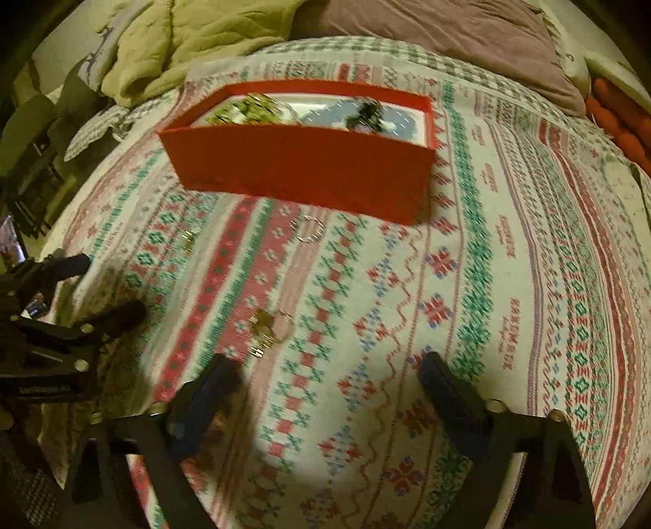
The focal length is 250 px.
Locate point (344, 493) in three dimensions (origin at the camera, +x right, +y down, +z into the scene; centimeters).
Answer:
(0.7, 8.8, 7.9)

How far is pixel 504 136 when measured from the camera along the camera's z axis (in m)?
0.19

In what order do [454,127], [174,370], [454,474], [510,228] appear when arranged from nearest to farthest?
1. [454,474]
2. [174,370]
3. [510,228]
4. [454,127]

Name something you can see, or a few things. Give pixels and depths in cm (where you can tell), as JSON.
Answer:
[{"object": "gold earring", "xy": [269, 330], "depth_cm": 12.0}, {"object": "thin silver ring", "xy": [308, 229]}]

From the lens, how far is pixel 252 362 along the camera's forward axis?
0.369ft

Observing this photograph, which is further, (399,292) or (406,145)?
(399,292)

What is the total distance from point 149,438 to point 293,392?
6.6cm

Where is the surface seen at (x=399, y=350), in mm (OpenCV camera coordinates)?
(35, 30, 114)

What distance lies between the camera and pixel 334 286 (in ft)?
0.43

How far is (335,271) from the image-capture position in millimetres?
133

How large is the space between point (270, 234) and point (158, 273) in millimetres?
79

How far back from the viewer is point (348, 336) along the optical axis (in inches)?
4.64

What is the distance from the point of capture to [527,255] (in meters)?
0.13

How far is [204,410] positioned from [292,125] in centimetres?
13.3

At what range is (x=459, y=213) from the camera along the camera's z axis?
0.489 ft

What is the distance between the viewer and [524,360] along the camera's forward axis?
0.333 feet
